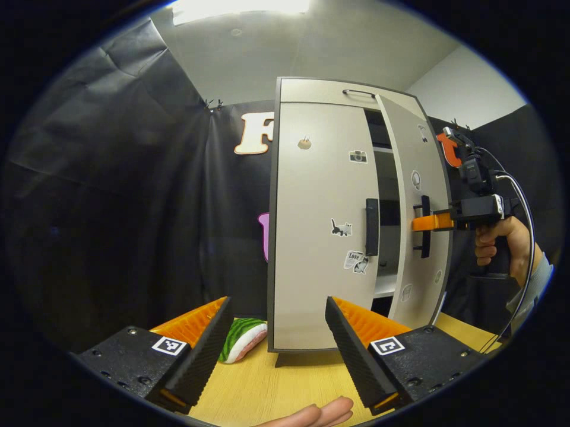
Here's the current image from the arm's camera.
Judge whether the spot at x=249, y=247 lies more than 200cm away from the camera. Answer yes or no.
no
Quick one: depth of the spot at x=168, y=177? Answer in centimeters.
The camera is 60.8cm from the spot at x=168, y=177.
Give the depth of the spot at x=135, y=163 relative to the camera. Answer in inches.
Roughly 16.4in.
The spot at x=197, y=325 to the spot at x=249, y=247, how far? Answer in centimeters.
Estimated: 77.6cm.
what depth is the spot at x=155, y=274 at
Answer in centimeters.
Its depth is about 51.7cm.
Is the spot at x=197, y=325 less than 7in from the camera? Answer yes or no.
yes
